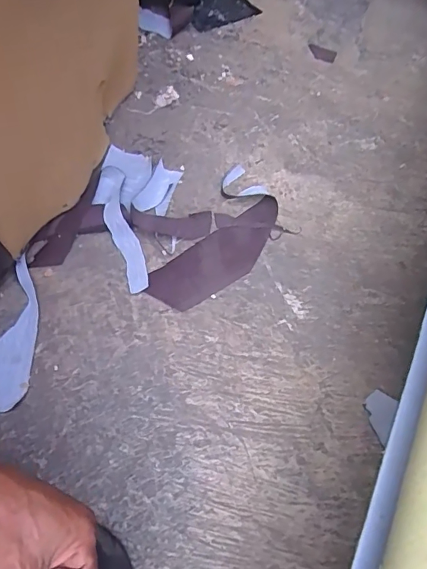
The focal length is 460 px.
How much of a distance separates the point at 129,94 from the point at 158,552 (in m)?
0.626

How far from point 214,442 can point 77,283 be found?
254 millimetres

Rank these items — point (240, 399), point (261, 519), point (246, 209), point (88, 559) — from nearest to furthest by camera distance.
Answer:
point (88, 559) → point (261, 519) → point (240, 399) → point (246, 209)

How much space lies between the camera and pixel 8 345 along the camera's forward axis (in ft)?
1.759

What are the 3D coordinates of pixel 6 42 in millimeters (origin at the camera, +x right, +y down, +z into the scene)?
(-162, -189, 360)

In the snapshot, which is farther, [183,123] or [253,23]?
[253,23]

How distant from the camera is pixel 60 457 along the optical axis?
49.3cm

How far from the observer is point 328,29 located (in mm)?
820

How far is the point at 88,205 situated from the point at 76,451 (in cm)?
30.6

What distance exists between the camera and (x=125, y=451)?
499 millimetres

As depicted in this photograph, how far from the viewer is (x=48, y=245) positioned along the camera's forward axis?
0.593 m

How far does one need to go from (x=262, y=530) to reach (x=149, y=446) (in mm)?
145

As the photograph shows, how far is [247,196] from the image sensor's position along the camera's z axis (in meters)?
0.644

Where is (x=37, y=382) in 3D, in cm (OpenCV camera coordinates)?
(-19.9, 11.2, 52.2)

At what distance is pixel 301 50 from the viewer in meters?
0.796

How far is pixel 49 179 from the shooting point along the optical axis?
0.525 metres

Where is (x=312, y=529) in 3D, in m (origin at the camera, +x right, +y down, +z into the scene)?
(0.102, 0.252, 0.475)

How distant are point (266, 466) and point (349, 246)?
0.308 meters

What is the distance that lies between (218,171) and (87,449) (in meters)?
0.408

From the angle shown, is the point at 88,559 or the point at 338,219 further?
the point at 338,219

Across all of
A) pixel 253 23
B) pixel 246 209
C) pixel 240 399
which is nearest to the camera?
pixel 240 399

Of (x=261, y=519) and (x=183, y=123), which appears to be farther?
(x=183, y=123)

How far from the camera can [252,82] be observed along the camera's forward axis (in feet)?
2.460
